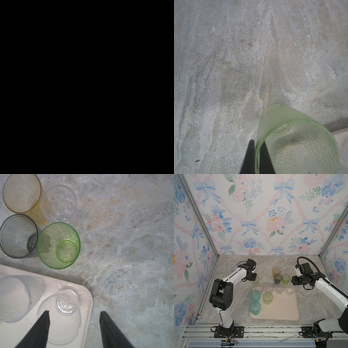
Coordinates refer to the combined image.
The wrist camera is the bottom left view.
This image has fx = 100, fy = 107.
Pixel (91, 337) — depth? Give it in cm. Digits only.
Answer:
23.0
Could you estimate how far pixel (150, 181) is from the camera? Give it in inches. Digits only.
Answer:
9.6
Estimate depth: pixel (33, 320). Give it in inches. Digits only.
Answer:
8.9
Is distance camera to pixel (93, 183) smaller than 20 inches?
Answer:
Yes
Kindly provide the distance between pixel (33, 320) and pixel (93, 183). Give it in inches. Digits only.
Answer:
13.7
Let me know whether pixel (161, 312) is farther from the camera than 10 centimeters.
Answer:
Yes
